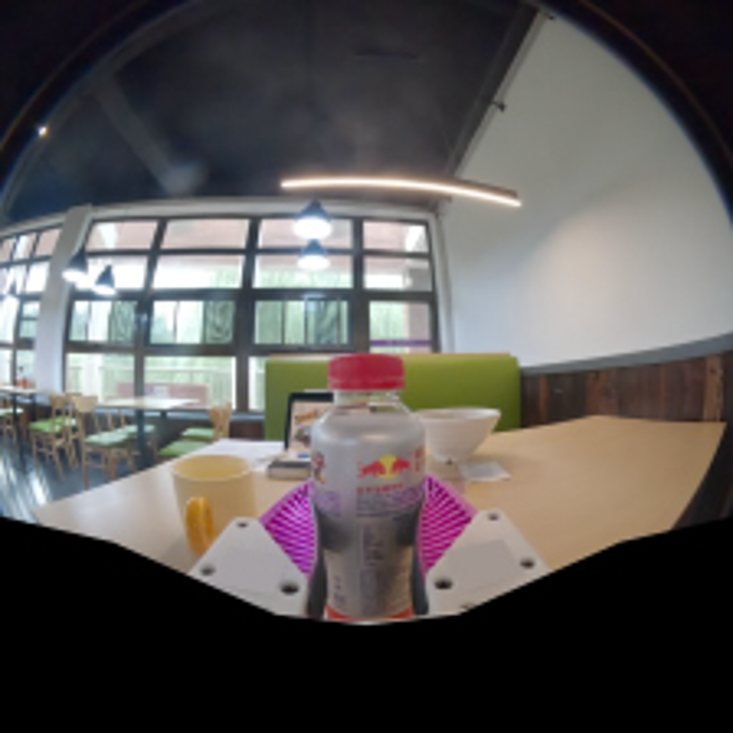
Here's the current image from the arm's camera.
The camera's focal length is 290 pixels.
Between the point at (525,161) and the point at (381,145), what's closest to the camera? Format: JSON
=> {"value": "point at (525,161)"}
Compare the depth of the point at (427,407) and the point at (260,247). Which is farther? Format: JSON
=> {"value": "point at (260,247)"}
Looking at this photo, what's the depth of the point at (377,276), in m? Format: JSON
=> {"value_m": 3.37}
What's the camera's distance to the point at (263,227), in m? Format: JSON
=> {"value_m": 3.13}
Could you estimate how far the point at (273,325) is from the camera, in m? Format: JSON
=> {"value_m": 3.15}
